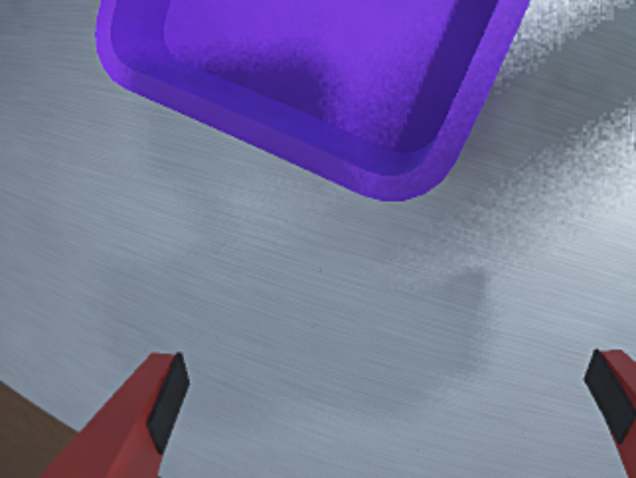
> Please tell me the depth of pixel (91,338) as seen from the camera.
A: 13.4cm B: 25.8cm
B
> what depth is pixel (30,200) at
A: 36.1cm B: 23.3cm C: 15.1cm
B
> Find the distance between pixel (267,267) and the camera.
A: 9.5cm B: 19.8cm
B
> Tell me if pixel (151,18) is beyond 40cm from the camera.
A: No B: Yes
A
> Is pixel (569,405) more remote from the camera than pixel (334,68)?
A: No B: Yes
B
> what depth is pixel (538,451) at
A: 12.7cm B: 29.3cm C: 19.3cm
C
> dist pixel (538,451) to pixel (569,405)?
A: 3.2cm B: 6.3cm C: 1.6cm D: 0.8cm
A
